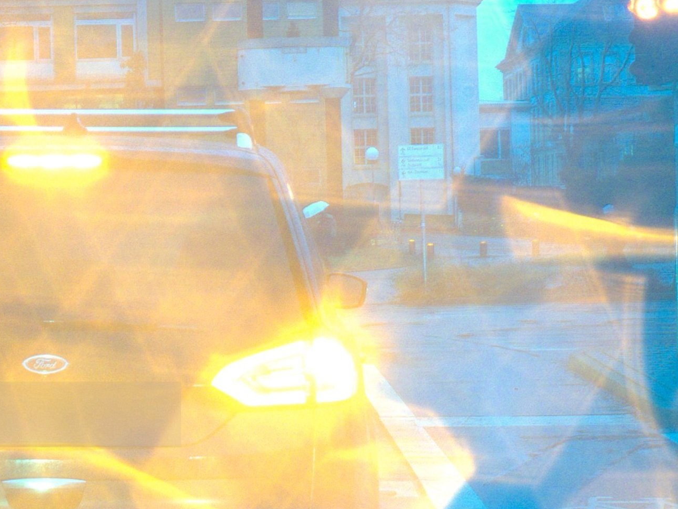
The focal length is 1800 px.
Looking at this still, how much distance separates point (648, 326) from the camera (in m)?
12.6

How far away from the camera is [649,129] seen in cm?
1262

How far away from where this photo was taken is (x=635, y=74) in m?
12.6

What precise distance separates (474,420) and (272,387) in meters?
8.06

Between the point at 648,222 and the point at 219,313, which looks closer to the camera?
the point at 219,313

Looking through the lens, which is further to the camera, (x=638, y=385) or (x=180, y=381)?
(x=638, y=385)

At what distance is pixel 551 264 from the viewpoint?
41.5 feet

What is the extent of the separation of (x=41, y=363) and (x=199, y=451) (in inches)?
18.7

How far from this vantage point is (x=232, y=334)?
477cm

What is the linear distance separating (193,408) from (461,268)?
26.8 feet

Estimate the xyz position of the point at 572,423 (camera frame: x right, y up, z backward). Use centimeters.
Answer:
(163, -117, -1268)

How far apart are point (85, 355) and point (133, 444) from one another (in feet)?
0.86

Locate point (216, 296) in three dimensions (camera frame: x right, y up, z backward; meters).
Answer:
(-0.32, -0.11, -4.75)

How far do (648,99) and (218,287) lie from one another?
8.27 meters

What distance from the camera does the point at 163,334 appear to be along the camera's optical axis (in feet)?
15.7

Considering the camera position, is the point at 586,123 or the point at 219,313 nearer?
the point at 219,313

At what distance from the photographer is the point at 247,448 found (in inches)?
187

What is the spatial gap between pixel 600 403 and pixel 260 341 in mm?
8136

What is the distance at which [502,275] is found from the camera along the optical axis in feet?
41.7

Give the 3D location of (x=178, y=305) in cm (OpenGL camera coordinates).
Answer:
(-43, -14, -477)

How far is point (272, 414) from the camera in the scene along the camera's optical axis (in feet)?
15.8
